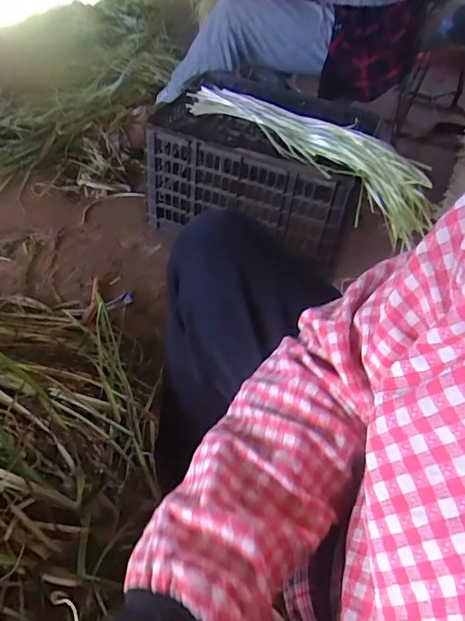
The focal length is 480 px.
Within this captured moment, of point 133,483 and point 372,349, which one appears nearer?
point 372,349

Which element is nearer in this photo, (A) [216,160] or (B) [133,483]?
(B) [133,483]

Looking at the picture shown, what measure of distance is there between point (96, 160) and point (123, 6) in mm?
1127

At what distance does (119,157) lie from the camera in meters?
1.392

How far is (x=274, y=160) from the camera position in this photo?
39.21 inches

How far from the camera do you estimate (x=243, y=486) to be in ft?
0.973

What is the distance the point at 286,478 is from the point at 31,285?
92.2 cm

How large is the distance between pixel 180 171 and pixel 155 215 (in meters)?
0.147

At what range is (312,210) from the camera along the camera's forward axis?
1.065 metres

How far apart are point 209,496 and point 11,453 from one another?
12.21 inches

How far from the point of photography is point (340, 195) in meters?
0.985

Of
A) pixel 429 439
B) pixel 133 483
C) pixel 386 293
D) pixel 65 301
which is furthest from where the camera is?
pixel 65 301

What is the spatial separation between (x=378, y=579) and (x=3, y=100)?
6.064 ft

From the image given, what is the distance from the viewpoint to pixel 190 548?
10.57 inches

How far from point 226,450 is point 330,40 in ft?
5.922

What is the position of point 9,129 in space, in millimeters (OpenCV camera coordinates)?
(-687, -556, 1489)

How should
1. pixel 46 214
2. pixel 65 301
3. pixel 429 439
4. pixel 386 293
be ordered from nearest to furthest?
1. pixel 429 439
2. pixel 386 293
3. pixel 65 301
4. pixel 46 214

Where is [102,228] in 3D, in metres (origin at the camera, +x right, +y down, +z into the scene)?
(-0.325, -0.206, 1.210)

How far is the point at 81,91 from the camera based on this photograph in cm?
184.0

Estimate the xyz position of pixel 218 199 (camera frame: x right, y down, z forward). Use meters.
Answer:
(-0.033, -0.255, 1.112)

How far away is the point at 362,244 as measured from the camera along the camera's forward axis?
50.79 inches

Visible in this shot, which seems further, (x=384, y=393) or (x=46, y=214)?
(x=46, y=214)

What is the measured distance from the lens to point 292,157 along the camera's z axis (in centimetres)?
102.4
